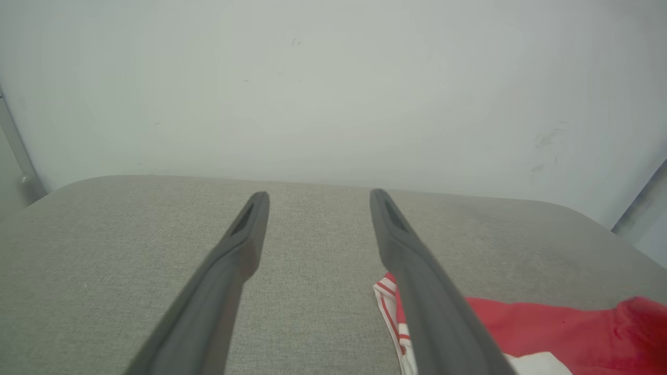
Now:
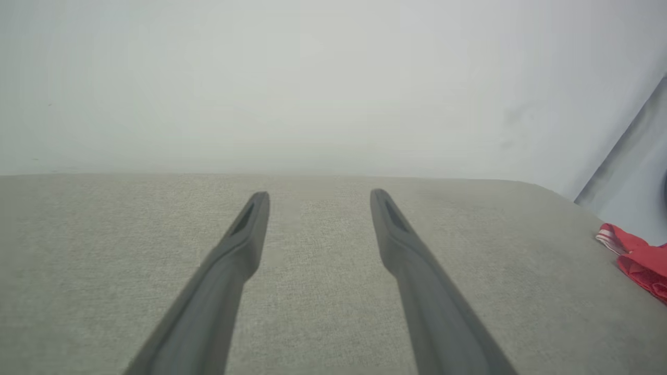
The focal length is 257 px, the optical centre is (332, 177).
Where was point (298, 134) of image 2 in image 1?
[344, 153]
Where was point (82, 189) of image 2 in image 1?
[191, 187]
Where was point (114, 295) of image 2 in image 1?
hidden
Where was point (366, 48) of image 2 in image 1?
[405, 83]
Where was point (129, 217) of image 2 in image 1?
[229, 208]
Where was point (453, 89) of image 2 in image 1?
[482, 117]
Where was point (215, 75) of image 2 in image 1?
[283, 105]
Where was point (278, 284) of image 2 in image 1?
[336, 259]
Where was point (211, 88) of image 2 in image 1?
[279, 115]
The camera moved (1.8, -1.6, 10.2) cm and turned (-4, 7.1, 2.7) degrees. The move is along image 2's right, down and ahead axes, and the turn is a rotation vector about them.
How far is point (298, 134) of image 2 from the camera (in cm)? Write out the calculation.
Match in image 1: (344, 153)
Lens distortion: small
Corrected for the turn = (344, 153) rotated by (4, -7.1, -2.7) degrees = (310, 135)
Parallax in x = 310 - 298 = 12 px
Pixels from centre = 310 - 332 = -22 px
Depth = (focal length · move right - pixels from centre · move ahead) / parallax = (257 · 1.8 - (-22) · 10.2) / 12 = (462.6 - (-224.4)) / 12 = 687 / 12 = 57.2 cm
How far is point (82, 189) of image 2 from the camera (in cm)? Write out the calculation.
Match in image 1: (191, 187)
Lens distortion: too large to triangulate
Estimated depth ≈ 32.5 cm
